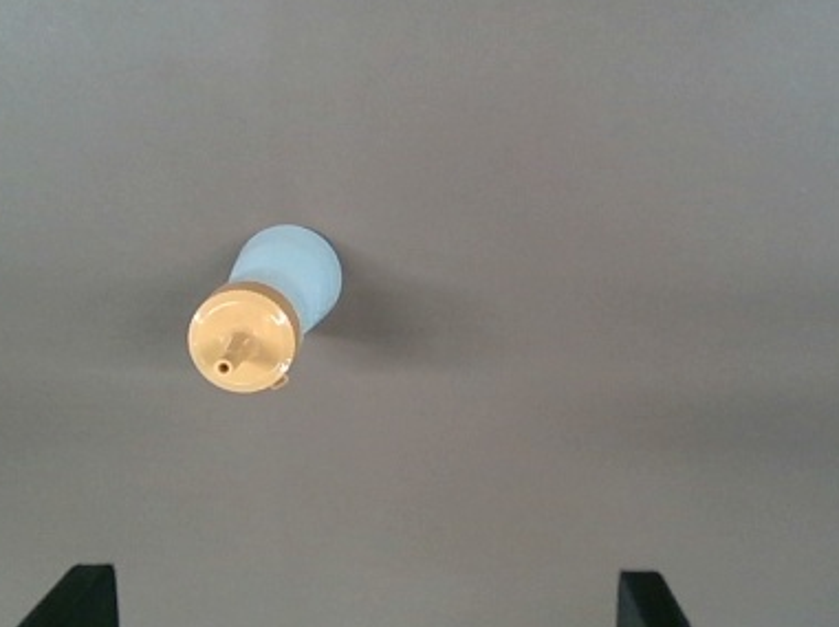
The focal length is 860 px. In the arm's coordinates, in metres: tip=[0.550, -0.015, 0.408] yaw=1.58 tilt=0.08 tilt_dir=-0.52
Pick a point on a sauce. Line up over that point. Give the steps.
Sauce: pixel (260, 315)
Spot straight below the gripper: (432, 255)
Gap right in the picture ≈ -0.078 m
Gap up in the picture ≈ -0.003 m
Picture right, in the arm's axes = (cos(yaw), sin(yaw)) = (cos(1.58), sin(1.58)) = (-0.009, 1.000)
Picture up, in the arm's axes = (-sin(yaw), cos(yaw)) = (-1.000, -0.009)
Move = gap right * picture right + gap up * picture up = -0.078 * (-0.009, 1.000) + (-0.003) * (-1.000, -0.009) = (0.004, -0.078) m
Target = tip + move = (0.550, -0.015) + (0.004, -0.078) = (0.554, -0.093) m
Distance to move = sqrt(0.004^2 + (-0.078)^2) = 0.078 m
Lined up to begin with (within 0.02 m)? 0.078 >= 0.02, so no
